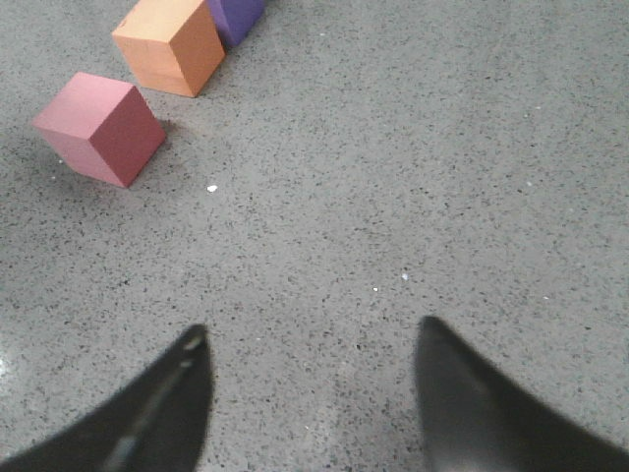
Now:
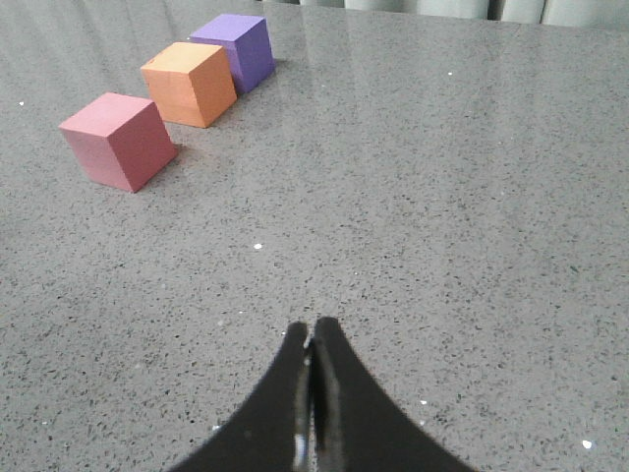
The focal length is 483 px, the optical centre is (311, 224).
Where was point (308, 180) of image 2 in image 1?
[315, 169]
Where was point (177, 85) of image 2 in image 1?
[157, 53]
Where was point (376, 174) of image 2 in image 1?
[390, 160]
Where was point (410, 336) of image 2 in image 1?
hidden
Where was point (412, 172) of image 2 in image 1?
[429, 157]
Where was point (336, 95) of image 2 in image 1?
[338, 49]
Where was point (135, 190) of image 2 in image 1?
[126, 185]
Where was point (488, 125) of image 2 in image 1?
[513, 90]
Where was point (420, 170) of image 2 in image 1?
[438, 154]
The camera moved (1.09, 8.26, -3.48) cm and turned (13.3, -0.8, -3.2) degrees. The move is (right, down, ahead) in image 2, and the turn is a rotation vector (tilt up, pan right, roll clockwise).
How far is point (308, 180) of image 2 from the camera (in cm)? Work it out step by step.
Same point in image 1: (315, 169)
Lens distortion: small
Corrected for the turn = (315, 169) rotated by (-13.3, 0.8, 3.2) degrees = (322, 282)
Disparity in y = 282 − 180 = 102 px
Pixels from centre = 282 − 224 = 58 px
Depth = (focal length × move down − pixels from centre × move ahead) ÷ disparity = (483 × 8.26 − 58 × (-3.48)) ÷ 102 = (3989.58 − (-201.84)) ÷ 102 = 4191.42 ÷ 102 = 41.1 cm
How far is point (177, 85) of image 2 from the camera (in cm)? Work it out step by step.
Same point in image 1: (157, 53)
Lens distortion: small
Corrected for the turn = (157, 53) rotated by (-13.3, 0.8, 3.2) degrees = (179, 164)
Disparity in y = 164 − 85 = 79 px
Pixels from centre = 164 − 224 = -60 px
Depth = (focal length × move down − pixels from centre × move ahead) ÷ disparity = (483 × 8.26 − (-60) × (-3.48)) ÷ 79 = (3989.58 − 208.8) ÷ 79 = 3780.78 ÷ 79 = 47.9 cm
